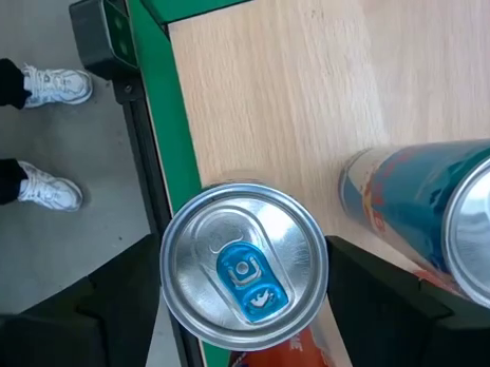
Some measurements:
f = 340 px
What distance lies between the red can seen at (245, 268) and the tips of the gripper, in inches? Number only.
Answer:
0.9
